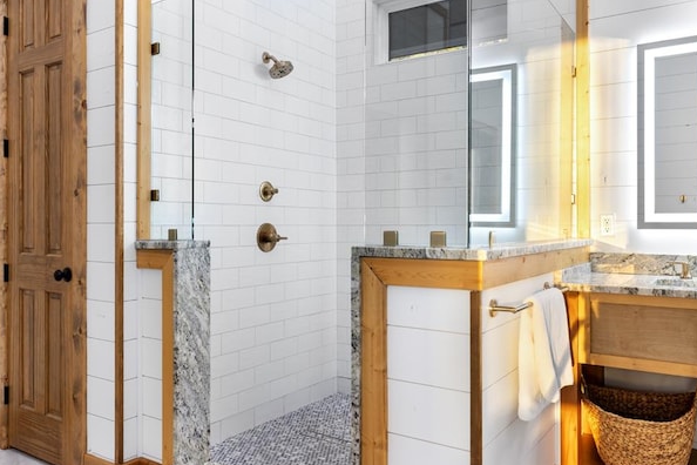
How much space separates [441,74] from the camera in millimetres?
1918

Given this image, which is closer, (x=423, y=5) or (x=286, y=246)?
(x=423, y=5)

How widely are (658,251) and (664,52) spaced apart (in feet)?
3.02

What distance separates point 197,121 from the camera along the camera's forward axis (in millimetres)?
2874

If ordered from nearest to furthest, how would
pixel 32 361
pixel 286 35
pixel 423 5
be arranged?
pixel 423 5
pixel 32 361
pixel 286 35

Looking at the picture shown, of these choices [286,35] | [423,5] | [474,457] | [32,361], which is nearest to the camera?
[474,457]

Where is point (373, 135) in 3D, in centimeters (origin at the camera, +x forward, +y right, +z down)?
(218, 10, -37)

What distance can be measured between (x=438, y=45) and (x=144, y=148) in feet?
4.28

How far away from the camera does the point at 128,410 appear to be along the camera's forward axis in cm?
242

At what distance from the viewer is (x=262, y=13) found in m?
3.30

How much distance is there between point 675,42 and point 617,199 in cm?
75

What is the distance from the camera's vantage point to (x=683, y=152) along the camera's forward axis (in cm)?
263

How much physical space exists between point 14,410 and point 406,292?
2.24 metres

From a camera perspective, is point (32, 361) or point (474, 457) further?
point (32, 361)

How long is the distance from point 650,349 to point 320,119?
7.73ft

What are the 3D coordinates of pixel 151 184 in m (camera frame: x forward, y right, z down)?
(2.49, -0.85, -0.21)

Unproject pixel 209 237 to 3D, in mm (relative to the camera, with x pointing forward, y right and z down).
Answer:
(2945, -709, 27)

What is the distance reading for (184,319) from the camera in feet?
7.68

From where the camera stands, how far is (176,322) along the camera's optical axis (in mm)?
2313

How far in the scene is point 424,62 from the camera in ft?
6.50

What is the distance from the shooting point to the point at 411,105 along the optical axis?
2037 millimetres

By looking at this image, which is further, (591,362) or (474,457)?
(591,362)

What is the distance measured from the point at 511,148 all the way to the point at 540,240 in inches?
17.0
